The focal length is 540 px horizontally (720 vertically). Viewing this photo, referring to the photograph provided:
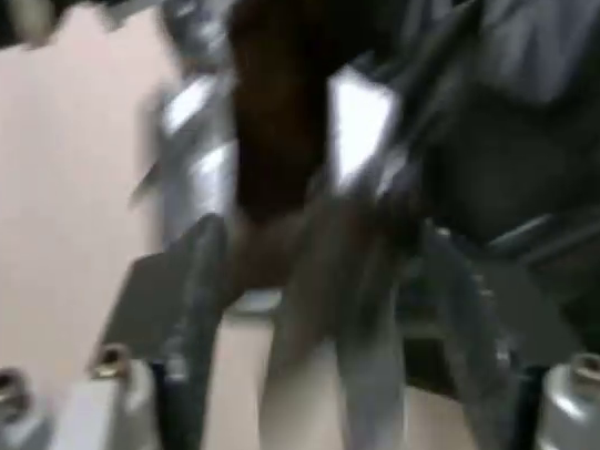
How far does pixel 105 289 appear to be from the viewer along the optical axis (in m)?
0.847

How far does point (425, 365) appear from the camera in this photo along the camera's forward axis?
1.460 ft

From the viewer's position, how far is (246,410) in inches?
27.82

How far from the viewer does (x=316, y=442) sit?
0.642 metres

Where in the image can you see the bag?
(364,360)

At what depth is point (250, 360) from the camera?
2.191 feet
